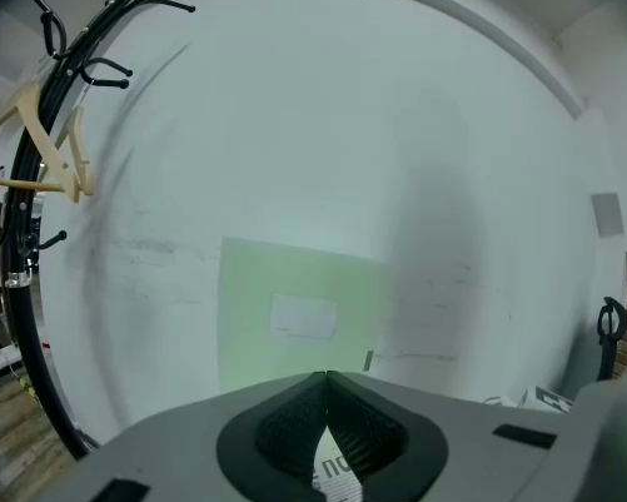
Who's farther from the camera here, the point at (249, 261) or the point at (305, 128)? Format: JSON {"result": "point at (305, 128)"}
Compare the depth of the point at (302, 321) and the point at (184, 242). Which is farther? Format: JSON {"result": "point at (184, 242)"}
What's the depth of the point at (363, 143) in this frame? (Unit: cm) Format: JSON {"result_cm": 34.1}
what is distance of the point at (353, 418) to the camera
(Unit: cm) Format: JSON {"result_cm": 6.7}
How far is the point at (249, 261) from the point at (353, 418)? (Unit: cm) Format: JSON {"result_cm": 20.3}
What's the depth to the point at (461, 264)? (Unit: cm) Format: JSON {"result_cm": 33.4}
